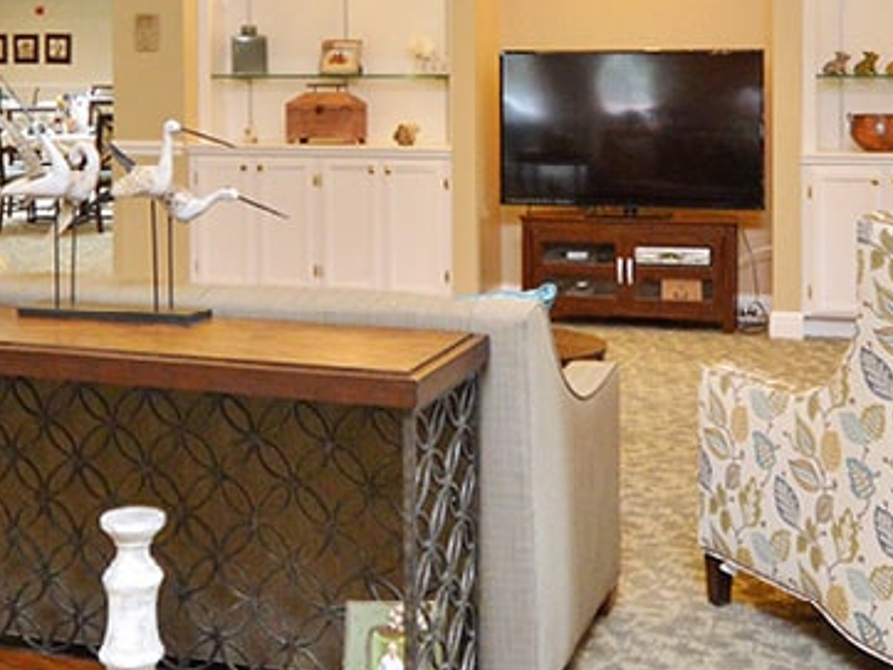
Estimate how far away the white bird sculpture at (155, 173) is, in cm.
295.2
